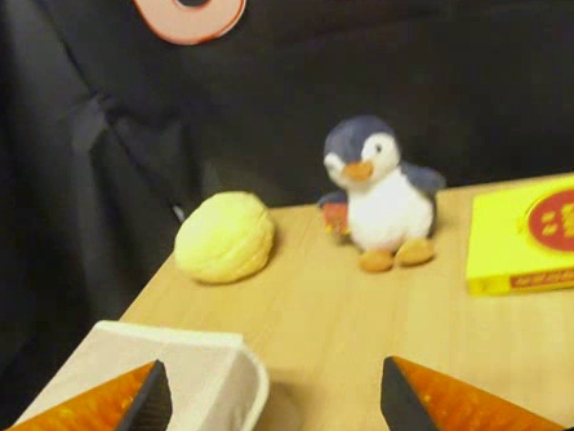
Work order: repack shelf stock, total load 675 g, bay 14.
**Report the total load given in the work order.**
675 g

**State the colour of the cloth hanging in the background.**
The cloth in the background is black.

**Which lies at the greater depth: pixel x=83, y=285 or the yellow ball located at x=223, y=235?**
Looks like pixel x=83, y=285.

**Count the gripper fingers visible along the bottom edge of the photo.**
Two gripper fingers are visible.

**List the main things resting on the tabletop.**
There is a yellow ball, a plush penguin, a yellow box with a red oval on it, and a beige object at the lower left.

